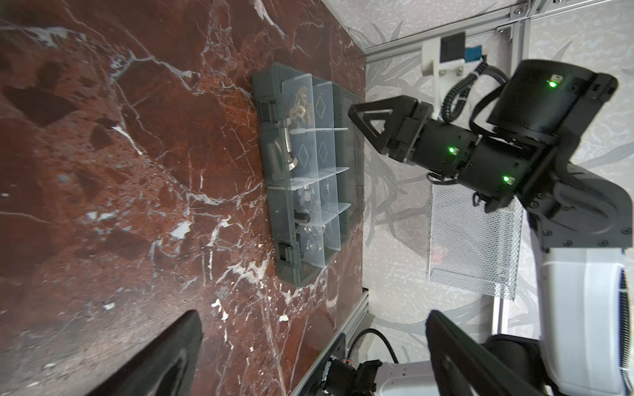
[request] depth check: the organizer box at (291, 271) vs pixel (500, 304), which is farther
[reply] Pixel (500, 304) is further away.
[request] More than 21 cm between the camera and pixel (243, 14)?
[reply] yes
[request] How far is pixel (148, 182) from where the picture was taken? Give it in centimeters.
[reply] 20.4 cm or so.
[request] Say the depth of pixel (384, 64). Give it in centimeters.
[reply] Pixel (384, 64) sits about 68.4 cm away.
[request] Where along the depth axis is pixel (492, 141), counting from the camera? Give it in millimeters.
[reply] The camera is 239 mm from pixel (492, 141).
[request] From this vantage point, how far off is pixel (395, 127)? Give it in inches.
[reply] The depth is 10.2 in.
